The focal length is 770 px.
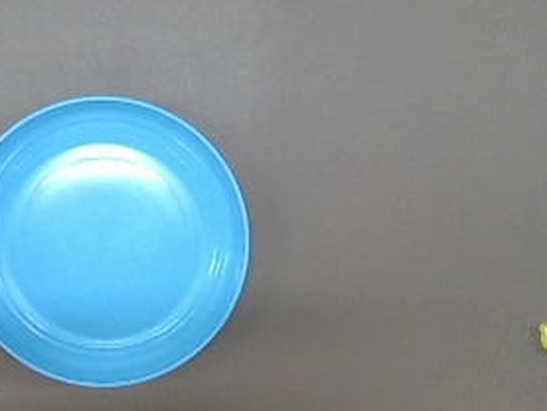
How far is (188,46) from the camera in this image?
0.535m

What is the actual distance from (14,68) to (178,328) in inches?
8.41

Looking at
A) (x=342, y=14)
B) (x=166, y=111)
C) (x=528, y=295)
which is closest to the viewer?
(x=166, y=111)

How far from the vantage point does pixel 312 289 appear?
56.1 cm

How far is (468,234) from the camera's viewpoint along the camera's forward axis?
22.93 inches

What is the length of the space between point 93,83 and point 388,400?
31.3 centimetres

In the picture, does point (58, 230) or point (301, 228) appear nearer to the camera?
point (58, 230)

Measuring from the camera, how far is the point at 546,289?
1.955ft

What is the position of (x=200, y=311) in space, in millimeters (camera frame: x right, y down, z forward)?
(-52, 74, 533)

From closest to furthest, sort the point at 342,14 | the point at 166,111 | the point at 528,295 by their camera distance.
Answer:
the point at 166,111, the point at 342,14, the point at 528,295

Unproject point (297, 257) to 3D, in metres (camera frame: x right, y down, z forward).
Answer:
(0.015, 0.038, 0.557)

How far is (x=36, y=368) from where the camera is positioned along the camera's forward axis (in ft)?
1.651

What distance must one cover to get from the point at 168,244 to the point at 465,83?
239 mm

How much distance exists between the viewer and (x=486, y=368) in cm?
59.0

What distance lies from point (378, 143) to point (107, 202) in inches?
7.73

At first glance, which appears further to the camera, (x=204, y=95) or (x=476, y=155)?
(x=476, y=155)

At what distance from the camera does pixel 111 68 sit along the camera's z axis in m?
0.525

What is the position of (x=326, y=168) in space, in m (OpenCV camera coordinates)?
(0.036, -0.025, 0.559)

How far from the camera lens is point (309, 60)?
1.812 feet

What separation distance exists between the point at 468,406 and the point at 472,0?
0.960ft

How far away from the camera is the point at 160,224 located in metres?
0.531

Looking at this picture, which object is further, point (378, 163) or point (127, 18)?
point (378, 163)

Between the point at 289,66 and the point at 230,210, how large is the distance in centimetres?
11.0
